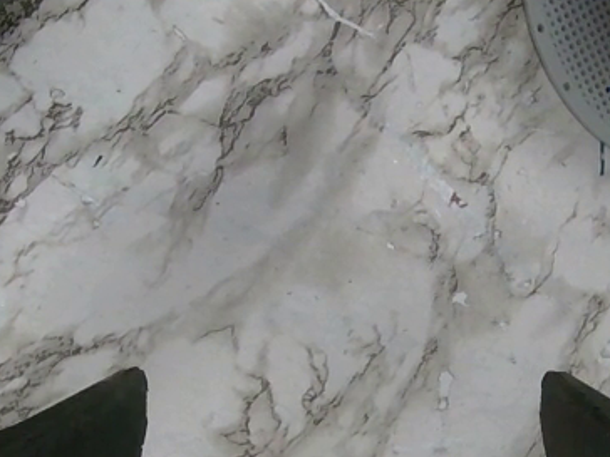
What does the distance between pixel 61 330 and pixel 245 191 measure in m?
0.092

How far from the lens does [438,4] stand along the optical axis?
30.3 cm

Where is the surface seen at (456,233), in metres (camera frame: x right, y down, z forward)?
(0.072, 0.002, 0.306)

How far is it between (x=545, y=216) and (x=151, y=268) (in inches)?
7.37

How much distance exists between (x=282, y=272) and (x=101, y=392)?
0.161 m

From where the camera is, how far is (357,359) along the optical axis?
295 mm

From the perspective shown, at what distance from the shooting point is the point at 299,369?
0.289 metres

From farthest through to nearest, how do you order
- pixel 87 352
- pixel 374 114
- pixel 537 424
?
pixel 537 424, pixel 374 114, pixel 87 352

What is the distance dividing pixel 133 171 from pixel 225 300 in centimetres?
6.3

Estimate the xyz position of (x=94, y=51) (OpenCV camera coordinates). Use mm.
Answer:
(-80, -67, 269)

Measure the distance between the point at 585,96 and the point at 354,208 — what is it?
0.131 meters

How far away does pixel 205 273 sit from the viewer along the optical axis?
27.9cm

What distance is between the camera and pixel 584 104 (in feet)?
1.044

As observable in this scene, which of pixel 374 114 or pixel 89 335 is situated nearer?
pixel 89 335

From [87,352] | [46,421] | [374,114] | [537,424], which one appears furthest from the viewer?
[537,424]

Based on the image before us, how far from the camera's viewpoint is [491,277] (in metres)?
0.311

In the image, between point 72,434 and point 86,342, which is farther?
point 86,342

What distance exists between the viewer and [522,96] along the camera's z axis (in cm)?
31.4

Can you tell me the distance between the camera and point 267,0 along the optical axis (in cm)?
28.5

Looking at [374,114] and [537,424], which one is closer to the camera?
[374,114]

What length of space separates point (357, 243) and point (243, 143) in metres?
0.065

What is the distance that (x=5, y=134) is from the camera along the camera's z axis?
0.859 ft

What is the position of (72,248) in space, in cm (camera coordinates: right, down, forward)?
(-9.0, 0.9, 26.7)
